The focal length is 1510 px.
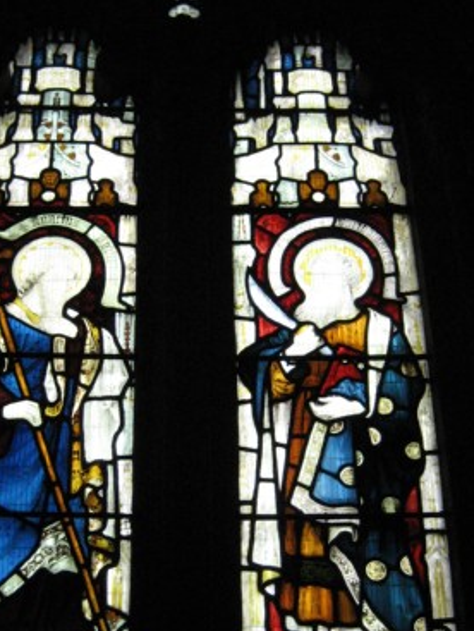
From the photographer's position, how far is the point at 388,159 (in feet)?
17.7

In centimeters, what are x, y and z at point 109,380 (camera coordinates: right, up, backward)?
(-40, -20, -473)

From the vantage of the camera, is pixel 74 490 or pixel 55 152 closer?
pixel 74 490

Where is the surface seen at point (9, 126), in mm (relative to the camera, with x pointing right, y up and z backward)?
(-818, 679, -5435)

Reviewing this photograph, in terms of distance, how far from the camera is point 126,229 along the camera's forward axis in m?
5.12

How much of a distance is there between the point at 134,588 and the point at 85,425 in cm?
59

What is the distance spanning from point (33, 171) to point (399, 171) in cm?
128

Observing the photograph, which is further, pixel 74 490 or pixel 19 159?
pixel 19 159

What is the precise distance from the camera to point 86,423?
4.63 metres

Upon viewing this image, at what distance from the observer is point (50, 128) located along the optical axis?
5437mm

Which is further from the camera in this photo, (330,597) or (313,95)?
(313,95)

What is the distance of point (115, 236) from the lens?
16.7ft

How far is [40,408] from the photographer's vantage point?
467 centimetres

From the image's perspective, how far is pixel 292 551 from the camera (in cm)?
437

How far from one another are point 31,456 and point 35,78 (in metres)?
1.69

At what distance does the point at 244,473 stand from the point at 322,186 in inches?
48.3

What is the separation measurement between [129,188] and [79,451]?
109 cm

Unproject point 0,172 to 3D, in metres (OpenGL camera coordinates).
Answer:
(-0.82, 0.50, -5.27)

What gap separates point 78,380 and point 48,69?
1.48 meters

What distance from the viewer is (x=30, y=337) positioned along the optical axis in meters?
4.84

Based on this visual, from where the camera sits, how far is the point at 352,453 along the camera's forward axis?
181 inches
